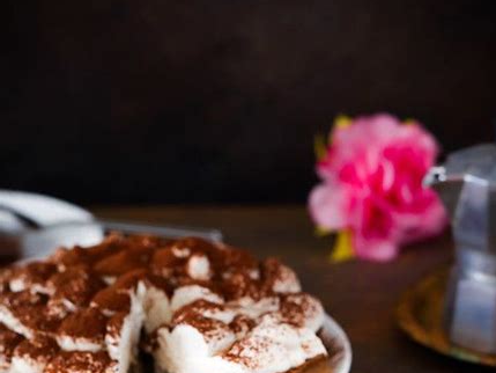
> What depth does the camera see the pink flower at (metres)? Use a full sentence.
In this image, the depth of the pink flower is roughly 1.28 m.
> Please verify whether the lens is less than 1 m from point (36, 158).
Nope.
> What distance separates point (467, 236) from the pink flower at (377, 187) (metres)? Use a full sentence.
Measured point to point, point (467, 236) and the pink flower at (377, 187) are 0.24 m apart.
> Order point (428, 66) and point (467, 236) by distance to the camera: which is closest? Use a full sentence.
Comparing point (428, 66) and point (467, 236), the smaller distance from the camera belongs to point (467, 236).
> Estimate, in the real 3D scene, the distance from point (36, 158) to point (465, 15). In metres, please. Use a full sentence.
Measured in 3D, the distance from point (36, 158) to point (465, 15) is 0.40 m.
> In this picture, how far from the camera is point (465, 15) (metres)? Use a full sentence.
The z-distance from the camera to point (465, 15) is 1.41 m.
